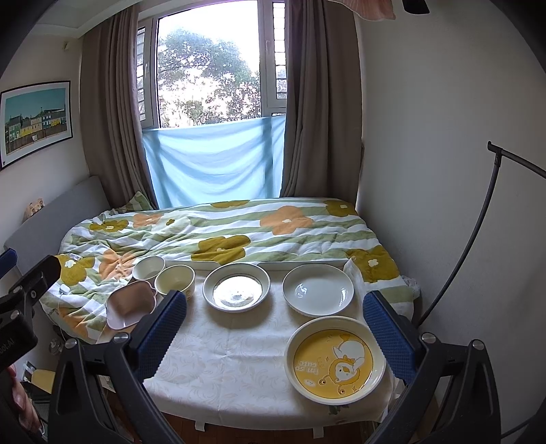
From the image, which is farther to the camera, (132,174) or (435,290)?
(132,174)

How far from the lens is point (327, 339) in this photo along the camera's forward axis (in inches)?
14.14

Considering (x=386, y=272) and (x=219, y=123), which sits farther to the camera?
(x=219, y=123)

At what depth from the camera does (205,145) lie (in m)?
1.44

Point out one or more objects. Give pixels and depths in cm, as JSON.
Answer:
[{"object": "table", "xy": [239, 348], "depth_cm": 36.9}]

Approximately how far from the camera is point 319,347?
347 millimetres

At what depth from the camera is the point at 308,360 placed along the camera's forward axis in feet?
1.07

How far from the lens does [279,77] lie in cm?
125.7

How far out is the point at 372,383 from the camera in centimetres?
26.3

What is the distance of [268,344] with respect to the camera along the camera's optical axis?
378 mm

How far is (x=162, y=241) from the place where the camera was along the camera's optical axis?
3.343 ft

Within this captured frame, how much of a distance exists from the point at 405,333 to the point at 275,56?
1753 millimetres

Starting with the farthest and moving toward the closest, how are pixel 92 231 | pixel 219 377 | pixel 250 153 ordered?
pixel 250 153
pixel 92 231
pixel 219 377

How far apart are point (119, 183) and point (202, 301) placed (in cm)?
159.1

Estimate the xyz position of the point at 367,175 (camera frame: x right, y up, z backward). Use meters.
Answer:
(0.624, 0.382, -1.248)

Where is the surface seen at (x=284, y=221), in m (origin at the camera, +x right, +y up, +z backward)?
(0.063, 0.061, -1.132)

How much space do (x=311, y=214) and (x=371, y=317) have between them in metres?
1.12

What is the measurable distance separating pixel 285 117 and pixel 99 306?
151.7 cm
